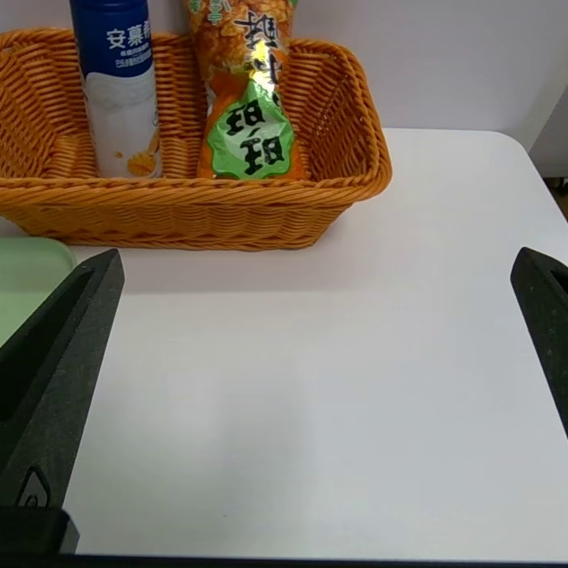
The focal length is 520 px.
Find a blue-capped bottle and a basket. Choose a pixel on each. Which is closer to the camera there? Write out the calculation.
Blue-capped bottle: at (111, 42), depth ≈ 30.8 cm
Basket: at (5, 158), depth ≈ 38.1 cm
Comparison: 30.8 < 38.1
Closer: blue-capped bottle
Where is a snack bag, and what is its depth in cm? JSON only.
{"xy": [241, 28], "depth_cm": 35.2}
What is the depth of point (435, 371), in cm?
34.2
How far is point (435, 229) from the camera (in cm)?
43.2
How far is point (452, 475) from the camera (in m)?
0.296
